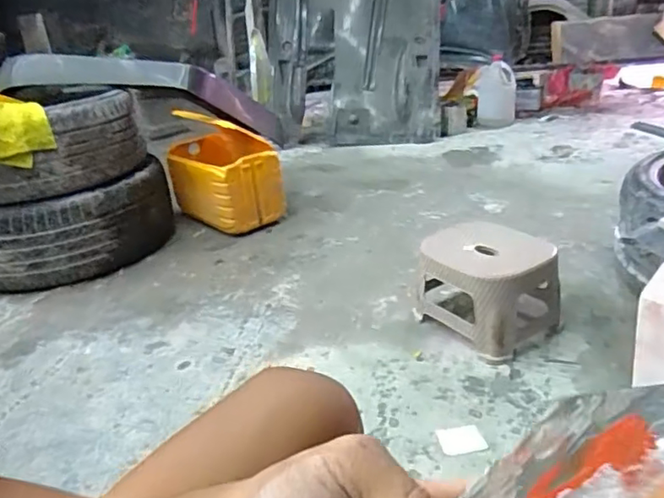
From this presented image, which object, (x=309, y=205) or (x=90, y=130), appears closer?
(x=90, y=130)

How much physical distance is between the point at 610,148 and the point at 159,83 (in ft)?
5.65

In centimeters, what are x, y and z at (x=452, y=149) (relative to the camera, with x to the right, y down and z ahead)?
(52.1, -43.0, 250.4)

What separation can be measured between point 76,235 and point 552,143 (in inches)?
73.80

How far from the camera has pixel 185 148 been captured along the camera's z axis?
202.9cm

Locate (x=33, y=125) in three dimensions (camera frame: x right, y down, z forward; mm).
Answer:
(-758, -314, 1468)

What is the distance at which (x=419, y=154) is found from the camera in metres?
2.44

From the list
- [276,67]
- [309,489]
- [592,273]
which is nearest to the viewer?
[309,489]

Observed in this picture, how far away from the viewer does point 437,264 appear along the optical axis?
1163 millimetres

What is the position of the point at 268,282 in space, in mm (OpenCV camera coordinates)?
(-171, 90, 1552)

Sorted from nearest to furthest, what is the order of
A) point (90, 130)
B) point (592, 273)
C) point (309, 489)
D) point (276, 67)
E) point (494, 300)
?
point (309, 489), point (494, 300), point (592, 273), point (90, 130), point (276, 67)

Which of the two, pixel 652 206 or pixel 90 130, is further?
pixel 90 130

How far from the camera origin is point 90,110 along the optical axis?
1602 millimetres

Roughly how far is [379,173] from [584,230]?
2.920 ft

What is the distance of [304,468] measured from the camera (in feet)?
0.71

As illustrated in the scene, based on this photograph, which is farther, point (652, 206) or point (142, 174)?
point (142, 174)

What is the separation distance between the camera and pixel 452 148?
2.52m

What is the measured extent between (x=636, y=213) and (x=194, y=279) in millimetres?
1108

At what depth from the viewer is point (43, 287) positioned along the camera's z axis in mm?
1624

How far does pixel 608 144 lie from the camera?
231.9cm

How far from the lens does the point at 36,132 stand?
147.0cm

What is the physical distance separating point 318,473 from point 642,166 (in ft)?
4.49

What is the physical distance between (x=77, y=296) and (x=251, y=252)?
492mm
